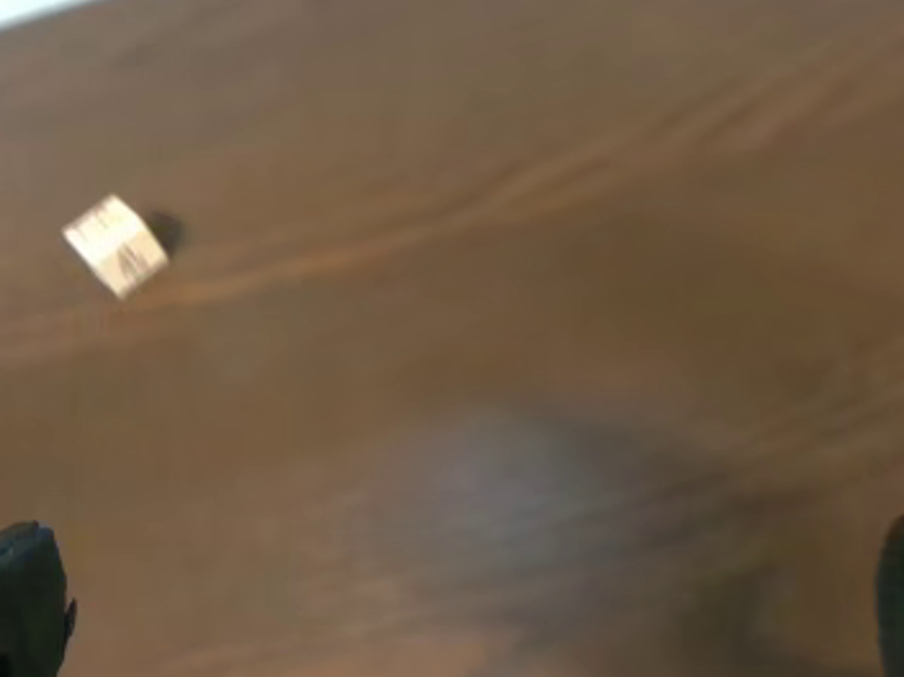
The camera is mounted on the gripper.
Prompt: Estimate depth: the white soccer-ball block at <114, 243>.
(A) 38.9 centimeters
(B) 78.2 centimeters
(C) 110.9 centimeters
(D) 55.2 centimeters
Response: A

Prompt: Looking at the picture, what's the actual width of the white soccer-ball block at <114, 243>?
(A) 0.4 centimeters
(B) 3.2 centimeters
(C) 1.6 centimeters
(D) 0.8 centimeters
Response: B

